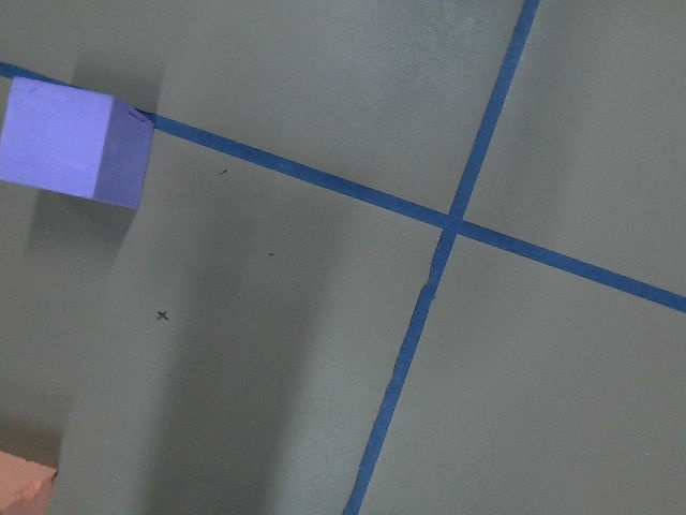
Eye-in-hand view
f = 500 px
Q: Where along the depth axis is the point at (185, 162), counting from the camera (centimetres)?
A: The depth is 33.6 cm.
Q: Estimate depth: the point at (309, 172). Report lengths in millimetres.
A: About 335 mm from the camera.
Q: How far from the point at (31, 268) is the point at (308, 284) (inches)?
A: ~7.4 in
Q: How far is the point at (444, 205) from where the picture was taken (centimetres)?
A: Estimated at 33.4 cm.
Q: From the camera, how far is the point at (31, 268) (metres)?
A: Roughly 0.337 m.
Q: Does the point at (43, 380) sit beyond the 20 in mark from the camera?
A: No.
